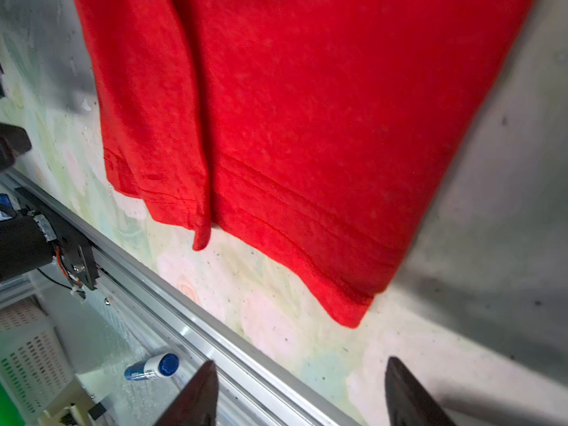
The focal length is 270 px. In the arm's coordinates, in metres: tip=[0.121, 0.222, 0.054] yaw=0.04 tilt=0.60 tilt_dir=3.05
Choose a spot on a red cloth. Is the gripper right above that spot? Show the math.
Red cloth: at (292, 89)
Going straight down, the gripper lands at: (337, 311)
Offset right in the image: about -0.028 m
Offset up in the image: about 0.085 m
Image right, in the arm's axes = (cos(yaw), sin(yaw)) = (cos(0.04), sin(0.04)) = (0.999, 0.040)
Image up, in the arm's axes = (-sin(yaw), cos(yaw)) = (-0.040, 0.999)
Move = offset right * image right + offset up * image up = -0.028 * (0.999, 0.040) + 0.085 * (-0.040, 0.999) = (-0.031, 0.084) m
Goal = tip + move = (0.121, 0.222) + (-0.031, 0.084) = (0.090, 0.306) m
Length of the move = sqrt((-0.031)^2 + 0.084^2) = 0.090 m
Lined up (within 0.02 m)? 0.090 >= 0.02, so no
